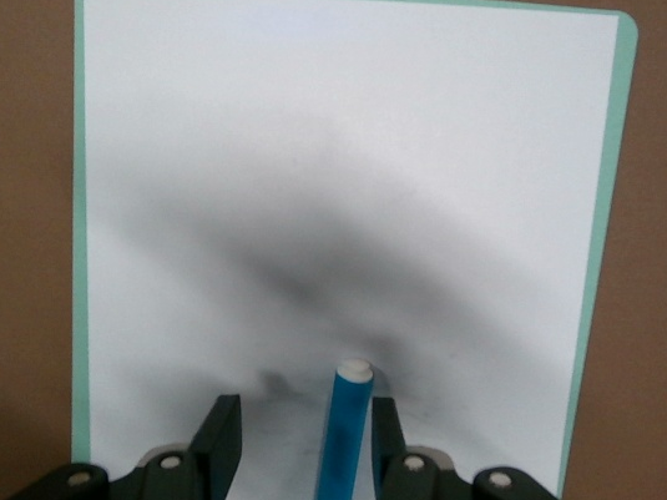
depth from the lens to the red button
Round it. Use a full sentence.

I can't tell, because I don't see any red button.

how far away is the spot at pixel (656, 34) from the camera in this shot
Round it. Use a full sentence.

In camera coordinates, the spot at pixel (656, 34) has a depth of 0.19m.

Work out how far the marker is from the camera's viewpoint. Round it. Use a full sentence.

The range from the camera to the marker is 0.20m.

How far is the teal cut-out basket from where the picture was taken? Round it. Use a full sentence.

I don't see any teal cut-out basket in this image.

